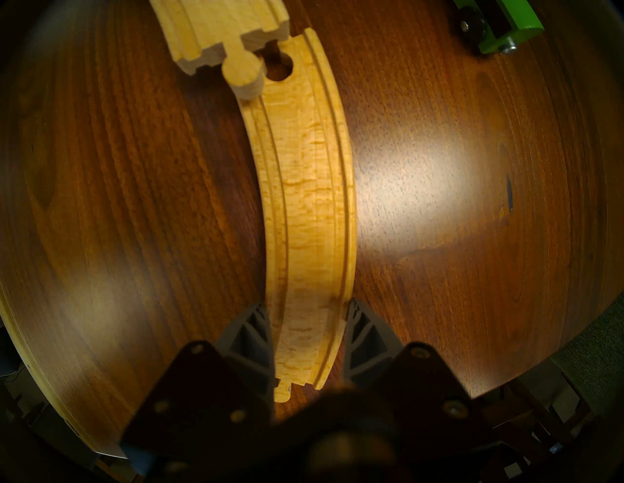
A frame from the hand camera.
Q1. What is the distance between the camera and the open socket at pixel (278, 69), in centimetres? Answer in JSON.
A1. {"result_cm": 9.8}

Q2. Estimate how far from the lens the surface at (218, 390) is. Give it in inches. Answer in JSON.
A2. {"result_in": 2.4}

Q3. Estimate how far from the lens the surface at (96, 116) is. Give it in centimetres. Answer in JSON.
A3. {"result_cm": 10.0}

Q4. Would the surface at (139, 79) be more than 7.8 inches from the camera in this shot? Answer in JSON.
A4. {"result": false}

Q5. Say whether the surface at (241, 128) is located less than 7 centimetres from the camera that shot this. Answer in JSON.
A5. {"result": false}

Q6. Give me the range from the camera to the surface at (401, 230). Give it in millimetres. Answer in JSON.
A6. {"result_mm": 114}

